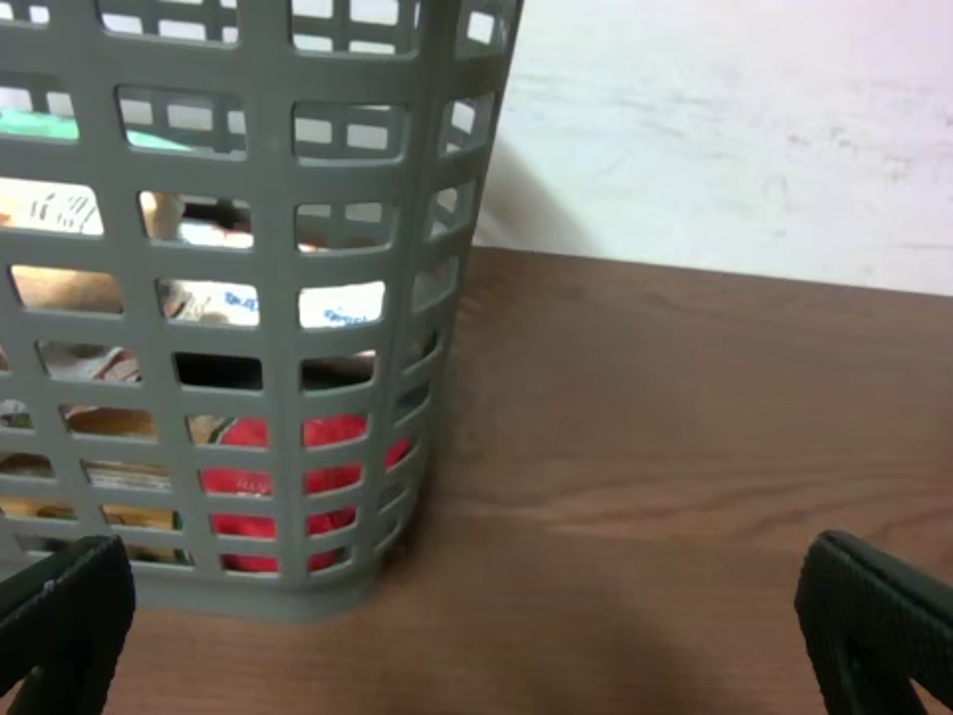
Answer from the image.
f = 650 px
right shift needed to reach the grey basket at pixel (x=330, y=98)? Answer yes or no. no
Tell me whether the jaws would still fall short of the grey basket at pixel (x=330, y=98) once pushed 100 mm along their axis. Answer yes or no. no
